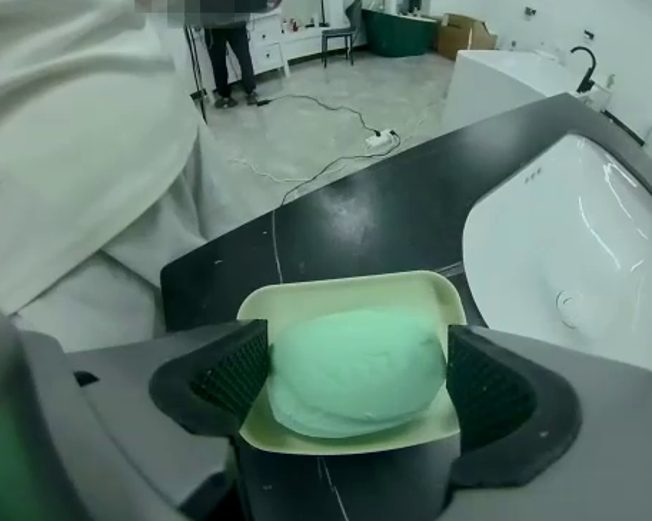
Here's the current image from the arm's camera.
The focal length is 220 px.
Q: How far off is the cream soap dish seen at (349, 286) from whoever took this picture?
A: 5.0 inches
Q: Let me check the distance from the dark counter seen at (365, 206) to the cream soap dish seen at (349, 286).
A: 2.8 inches
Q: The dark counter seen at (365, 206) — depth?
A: 6.5 inches
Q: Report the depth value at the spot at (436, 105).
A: 54.7 inches
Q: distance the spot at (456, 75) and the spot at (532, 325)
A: 63.9 inches
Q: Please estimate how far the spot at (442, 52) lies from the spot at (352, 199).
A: 155.7 inches
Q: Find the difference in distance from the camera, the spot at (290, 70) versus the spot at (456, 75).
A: 51.2 inches
